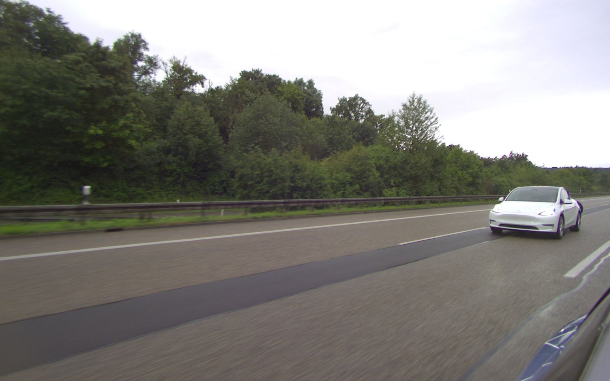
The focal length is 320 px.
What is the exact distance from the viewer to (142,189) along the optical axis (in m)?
28.1

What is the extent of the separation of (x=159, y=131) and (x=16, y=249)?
35168 mm

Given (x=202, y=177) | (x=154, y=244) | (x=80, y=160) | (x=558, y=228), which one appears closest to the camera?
(x=154, y=244)

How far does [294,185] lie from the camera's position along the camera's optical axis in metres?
21.2

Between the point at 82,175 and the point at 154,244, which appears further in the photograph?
the point at 82,175

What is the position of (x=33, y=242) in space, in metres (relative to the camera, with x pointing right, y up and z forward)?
(-6.96, -1.28, 8.04)

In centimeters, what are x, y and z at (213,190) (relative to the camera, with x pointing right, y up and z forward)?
(-962, 5, 3308)

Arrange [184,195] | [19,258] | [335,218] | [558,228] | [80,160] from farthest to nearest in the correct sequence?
[184,195], [80,160], [335,218], [558,228], [19,258]

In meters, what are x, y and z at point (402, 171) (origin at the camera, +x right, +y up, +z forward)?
(8.79, 1.64, 28.55)

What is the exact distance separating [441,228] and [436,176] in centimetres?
2267

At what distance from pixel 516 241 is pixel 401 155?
19083mm

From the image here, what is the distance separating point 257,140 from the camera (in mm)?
34558

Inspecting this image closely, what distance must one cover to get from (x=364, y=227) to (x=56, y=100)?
24.5m

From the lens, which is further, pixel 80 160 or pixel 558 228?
pixel 80 160

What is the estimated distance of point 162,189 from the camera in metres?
30.2

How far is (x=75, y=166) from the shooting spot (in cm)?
2509

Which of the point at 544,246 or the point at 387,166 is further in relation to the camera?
the point at 387,166

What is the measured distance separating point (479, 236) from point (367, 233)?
345 centimetres

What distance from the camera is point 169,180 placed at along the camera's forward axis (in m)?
30.0

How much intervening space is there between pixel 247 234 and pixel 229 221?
335 cm

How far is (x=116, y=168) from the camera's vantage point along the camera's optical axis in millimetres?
26270

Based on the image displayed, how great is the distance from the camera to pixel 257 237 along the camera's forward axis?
360 inches

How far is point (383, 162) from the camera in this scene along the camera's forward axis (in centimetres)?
2588
